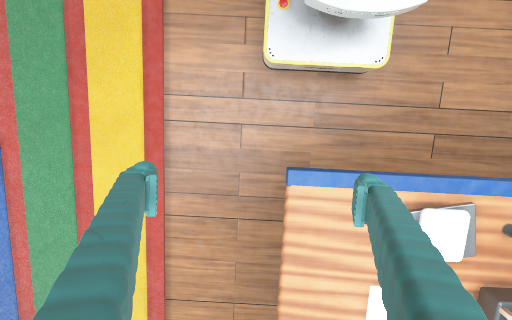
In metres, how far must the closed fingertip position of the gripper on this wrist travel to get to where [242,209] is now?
1.36

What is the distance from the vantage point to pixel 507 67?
1477 millimetres

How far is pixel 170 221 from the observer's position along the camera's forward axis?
1657 mm

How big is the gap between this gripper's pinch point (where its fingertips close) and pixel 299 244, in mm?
627

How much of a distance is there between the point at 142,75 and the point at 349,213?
3.913 ft

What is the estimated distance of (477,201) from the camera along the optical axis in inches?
33.16

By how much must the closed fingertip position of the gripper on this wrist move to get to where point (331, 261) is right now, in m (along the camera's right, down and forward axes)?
(0.223, 0.270, 0.582)

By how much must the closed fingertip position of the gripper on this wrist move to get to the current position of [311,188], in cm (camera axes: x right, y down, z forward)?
(15.7, 5.0, 54.2)

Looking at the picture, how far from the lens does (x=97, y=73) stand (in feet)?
4.89

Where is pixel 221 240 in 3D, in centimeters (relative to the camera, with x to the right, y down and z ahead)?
(-19.3, 45.0, 167.2)

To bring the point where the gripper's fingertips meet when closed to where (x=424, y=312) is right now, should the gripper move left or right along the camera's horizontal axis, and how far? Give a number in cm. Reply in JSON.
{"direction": "right", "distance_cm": 5.1}

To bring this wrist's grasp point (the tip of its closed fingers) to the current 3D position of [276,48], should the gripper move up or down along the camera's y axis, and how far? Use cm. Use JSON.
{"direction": "up", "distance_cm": 48.3}

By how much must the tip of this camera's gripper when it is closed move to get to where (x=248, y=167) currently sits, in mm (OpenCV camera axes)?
(-40, 10, 1291)

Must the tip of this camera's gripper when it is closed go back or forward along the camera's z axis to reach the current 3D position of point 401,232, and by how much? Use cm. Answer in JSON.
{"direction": "back", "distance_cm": 14.6}

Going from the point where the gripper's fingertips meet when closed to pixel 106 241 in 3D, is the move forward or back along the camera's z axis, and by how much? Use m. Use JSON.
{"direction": "back", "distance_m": 0.175}

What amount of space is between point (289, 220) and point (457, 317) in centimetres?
78.5

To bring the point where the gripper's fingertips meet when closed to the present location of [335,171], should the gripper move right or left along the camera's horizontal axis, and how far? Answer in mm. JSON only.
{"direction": "right", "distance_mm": 224}

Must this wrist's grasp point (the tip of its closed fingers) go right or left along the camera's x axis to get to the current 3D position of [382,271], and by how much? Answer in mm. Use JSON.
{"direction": "right", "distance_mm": 65}

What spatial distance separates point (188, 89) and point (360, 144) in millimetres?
932

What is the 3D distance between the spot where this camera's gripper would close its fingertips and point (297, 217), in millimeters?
587
